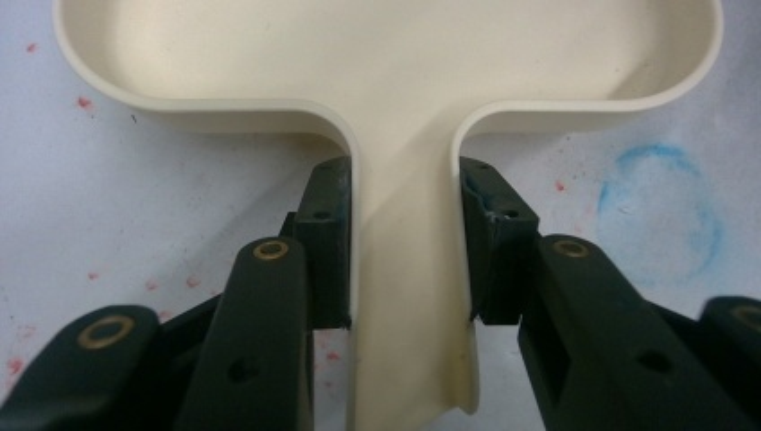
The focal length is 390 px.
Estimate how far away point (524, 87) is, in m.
0.122
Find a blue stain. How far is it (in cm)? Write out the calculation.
Location: (659, 225)
Edge pixels: (630, 149), (677, 283)
Size in pixels = √((677 − 630)² + (283 − 149)²) = 142 px
True size ≈ 4.9 cm
Depth = focal length × true size ÷ size in pixels = 390 × 4.9 ÷ 142 = 13.5 cm
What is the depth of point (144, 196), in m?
0.123
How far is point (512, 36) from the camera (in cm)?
12.4
